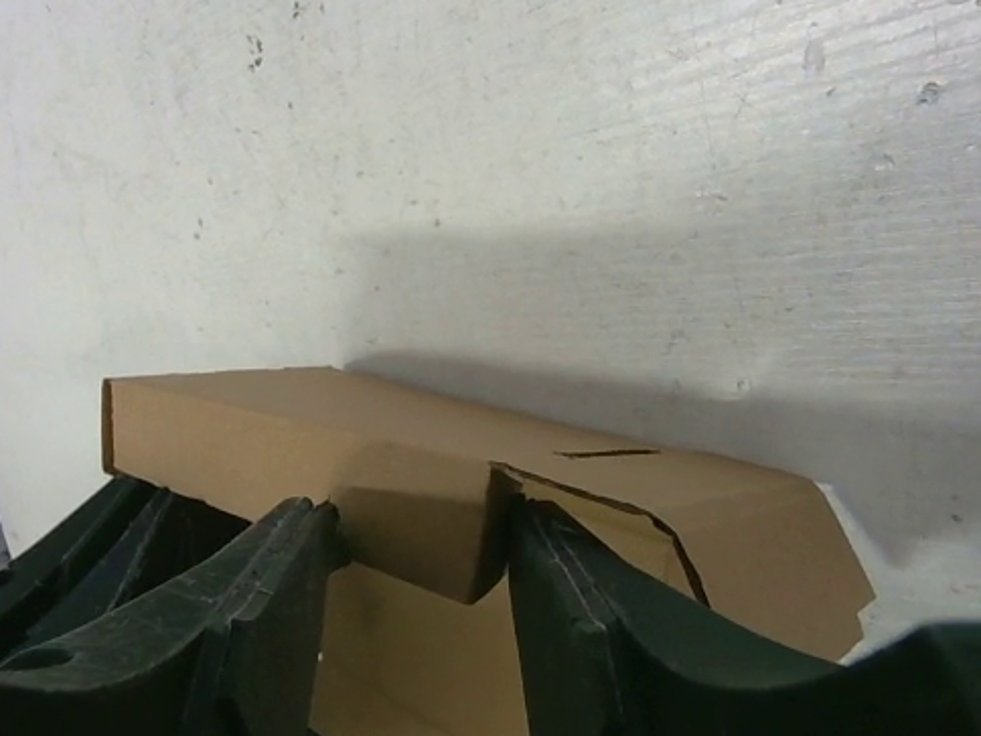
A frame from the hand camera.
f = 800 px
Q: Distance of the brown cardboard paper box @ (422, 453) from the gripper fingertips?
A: 0.012 m
